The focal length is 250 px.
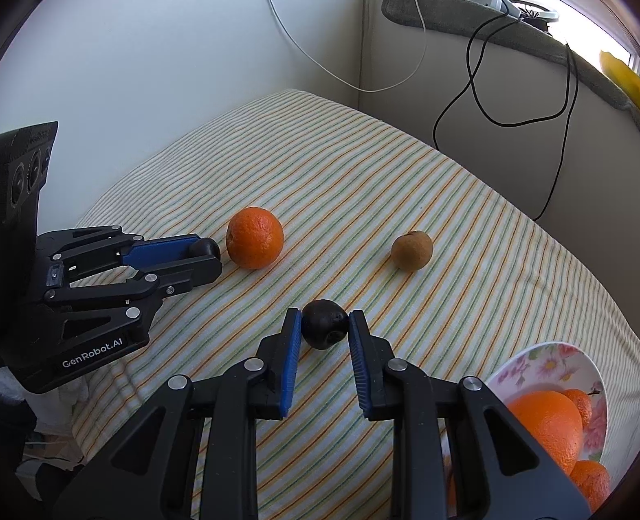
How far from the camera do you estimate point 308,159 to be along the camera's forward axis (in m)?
0.22

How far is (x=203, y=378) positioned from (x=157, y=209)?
0.529 feet

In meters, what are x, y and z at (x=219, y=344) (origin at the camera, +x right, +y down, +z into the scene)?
(-0.061, 0.051, 0.137)

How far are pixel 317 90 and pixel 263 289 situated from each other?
38.3 centimetres

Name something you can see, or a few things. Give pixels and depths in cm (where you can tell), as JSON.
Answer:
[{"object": "brown kiwi", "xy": [412, 250], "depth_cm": 14.6}, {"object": "orange", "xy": [255, 242], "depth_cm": 14.6}, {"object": "floral plate", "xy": [544, 359]}]

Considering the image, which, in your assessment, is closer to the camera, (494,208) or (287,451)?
(287,451)

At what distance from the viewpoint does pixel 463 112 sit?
0.30 meters

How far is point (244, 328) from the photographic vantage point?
14.4cm

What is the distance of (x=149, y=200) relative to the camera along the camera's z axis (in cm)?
20.5

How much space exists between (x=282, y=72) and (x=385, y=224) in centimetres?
30.4

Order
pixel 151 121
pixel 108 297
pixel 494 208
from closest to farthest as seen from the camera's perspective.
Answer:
1. pixel 108 297
2. pixel 494 208
3. pixel 151 121

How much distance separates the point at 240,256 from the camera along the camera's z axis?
0.497 ft

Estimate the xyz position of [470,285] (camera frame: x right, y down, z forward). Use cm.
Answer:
(10.4, 1.8, 15.1)

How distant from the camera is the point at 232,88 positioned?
269mm

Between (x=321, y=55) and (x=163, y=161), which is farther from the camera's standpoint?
(x=321, y=55)

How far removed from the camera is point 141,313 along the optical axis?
89 mm

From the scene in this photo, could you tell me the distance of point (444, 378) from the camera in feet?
0.40

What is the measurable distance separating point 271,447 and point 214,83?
375 millimetres
